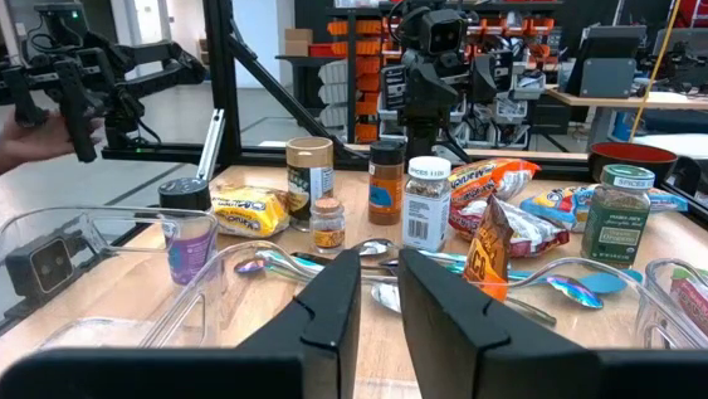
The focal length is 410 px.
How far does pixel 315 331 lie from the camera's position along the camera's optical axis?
0.06 metres

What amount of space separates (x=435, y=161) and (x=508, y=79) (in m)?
0.22

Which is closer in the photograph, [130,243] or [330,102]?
[130,243]

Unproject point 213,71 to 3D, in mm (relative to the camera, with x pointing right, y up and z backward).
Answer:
(-253, 230, -713)

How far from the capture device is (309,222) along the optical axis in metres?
0.52

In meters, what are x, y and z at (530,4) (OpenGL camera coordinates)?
(0.866, 0.961, -2.006)

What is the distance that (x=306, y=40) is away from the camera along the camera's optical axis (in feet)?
11.85

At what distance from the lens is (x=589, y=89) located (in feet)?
6.89

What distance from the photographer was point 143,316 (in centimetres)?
36.4

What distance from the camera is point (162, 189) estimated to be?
0.35m

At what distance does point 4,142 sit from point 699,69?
315.6cm

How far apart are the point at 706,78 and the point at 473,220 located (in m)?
2.75

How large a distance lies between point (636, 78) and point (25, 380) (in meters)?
2.79

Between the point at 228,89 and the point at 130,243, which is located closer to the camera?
the point at 130,243

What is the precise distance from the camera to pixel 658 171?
605mm

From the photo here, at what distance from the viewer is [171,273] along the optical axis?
0.38 m

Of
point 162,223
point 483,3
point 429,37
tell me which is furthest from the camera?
point 483,3

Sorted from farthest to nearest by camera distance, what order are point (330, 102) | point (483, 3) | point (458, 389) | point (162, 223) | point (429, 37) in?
point (330, 102) → point (483, 3) → point (429, 37) → point (162, 223) → point (458, 389)

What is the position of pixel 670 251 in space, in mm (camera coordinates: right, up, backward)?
(376, -61, -493)

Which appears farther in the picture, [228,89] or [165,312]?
[228,89]

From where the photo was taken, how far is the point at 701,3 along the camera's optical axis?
12.617 ft

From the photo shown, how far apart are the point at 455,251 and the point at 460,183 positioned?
14.1 cm

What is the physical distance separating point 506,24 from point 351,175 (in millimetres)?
1758
